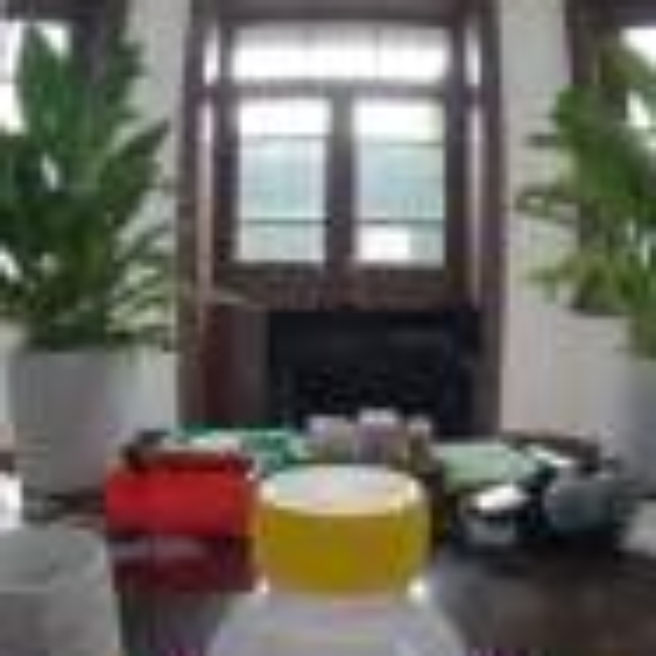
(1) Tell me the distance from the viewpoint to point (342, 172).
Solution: Approx. 3.698m
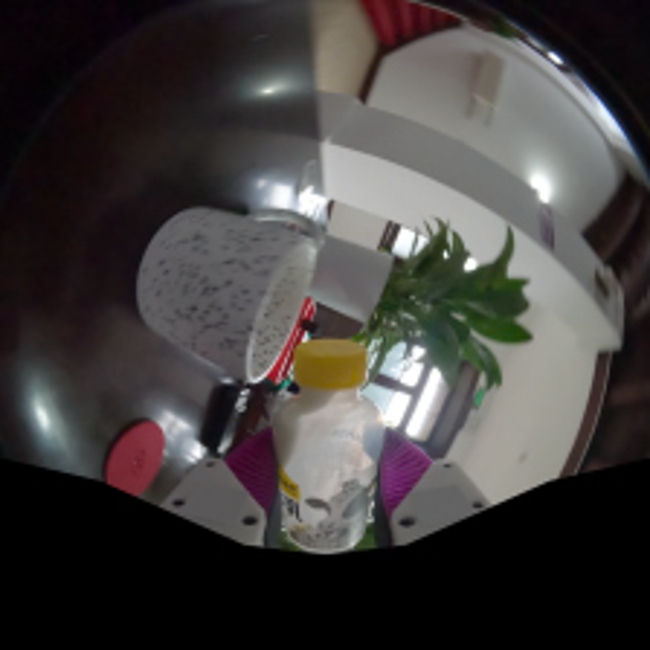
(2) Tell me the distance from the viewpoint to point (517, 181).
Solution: Approx. 0.881m
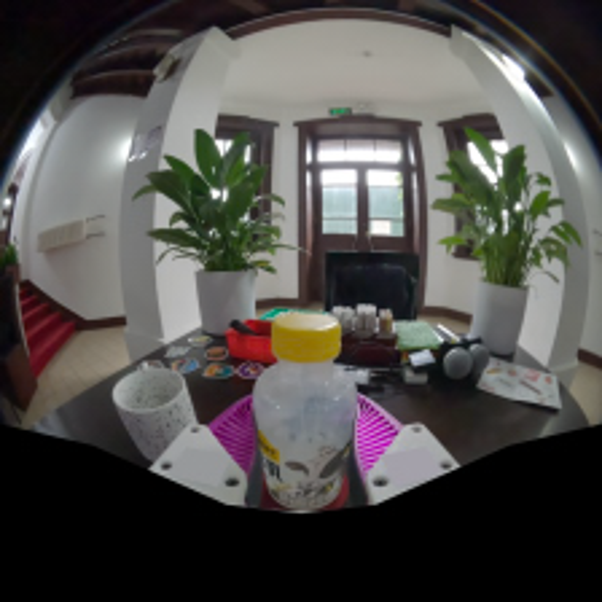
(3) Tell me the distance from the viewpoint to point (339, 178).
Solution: Approx. 3.247m
